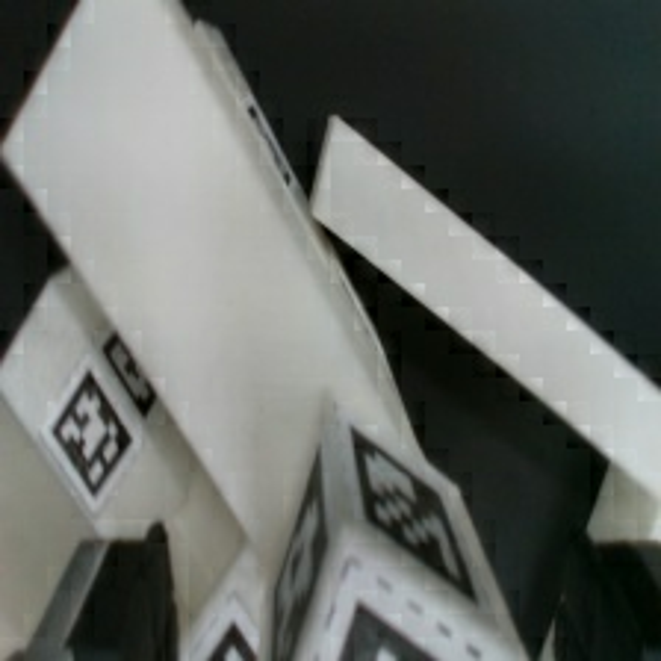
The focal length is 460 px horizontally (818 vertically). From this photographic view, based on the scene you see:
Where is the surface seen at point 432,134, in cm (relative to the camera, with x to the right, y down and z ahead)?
(3.9, -4.3, 18.7)

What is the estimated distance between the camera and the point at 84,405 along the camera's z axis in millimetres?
160

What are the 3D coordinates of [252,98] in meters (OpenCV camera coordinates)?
(-0.031, -0.048, 0.175)

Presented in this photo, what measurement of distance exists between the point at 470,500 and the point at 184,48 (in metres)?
0.171

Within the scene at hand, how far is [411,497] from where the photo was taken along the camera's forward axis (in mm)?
78

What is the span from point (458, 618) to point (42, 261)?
0.182 m

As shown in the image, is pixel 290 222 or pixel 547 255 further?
pixel 547 255

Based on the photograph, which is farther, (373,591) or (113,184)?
(113,184)

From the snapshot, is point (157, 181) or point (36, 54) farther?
point (36, 54)

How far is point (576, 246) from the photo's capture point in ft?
0.651

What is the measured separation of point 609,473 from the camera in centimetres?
20.8

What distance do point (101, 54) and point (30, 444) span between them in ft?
0.379

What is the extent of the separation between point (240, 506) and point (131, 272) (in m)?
0.033

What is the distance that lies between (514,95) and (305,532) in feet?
0.492

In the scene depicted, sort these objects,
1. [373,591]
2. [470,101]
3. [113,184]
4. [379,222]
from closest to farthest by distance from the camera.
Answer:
1. [373,591]
2. [113,184]
3. [379,222]
4. [470,101]

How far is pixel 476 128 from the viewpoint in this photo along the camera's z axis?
0.618 ft

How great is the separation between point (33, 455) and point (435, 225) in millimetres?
147

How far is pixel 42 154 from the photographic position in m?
0.083

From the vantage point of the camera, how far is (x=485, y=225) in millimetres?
194

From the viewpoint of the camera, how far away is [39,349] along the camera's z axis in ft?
0.513

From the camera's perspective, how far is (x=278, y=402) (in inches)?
3.59

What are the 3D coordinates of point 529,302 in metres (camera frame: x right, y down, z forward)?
(0.070, -0.005, 0.167)

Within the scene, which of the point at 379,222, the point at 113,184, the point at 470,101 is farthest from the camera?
the point at 470,101
